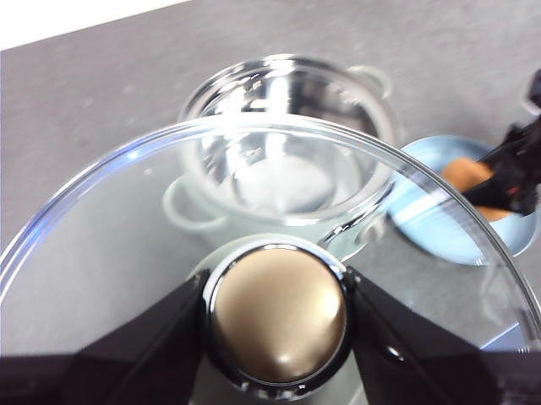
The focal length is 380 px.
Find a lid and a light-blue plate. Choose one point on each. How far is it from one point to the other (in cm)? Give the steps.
Lid: pixel (122, 234), depth ≈ 49.3 cm
Light-blue plate: pixel (431, 227), depth ≈ 50.3 cm
Difference in the image plane ≈ 39.9 cm
Depth difference = 50.3 − 49.3 = 1.0 cm
Total distance = √(difference in the image plane² + depth difference²) = √(39.9² + 1.0²) = 39.9 cm
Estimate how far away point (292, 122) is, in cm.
19.5
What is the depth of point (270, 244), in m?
0.113
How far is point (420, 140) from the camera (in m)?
0.556
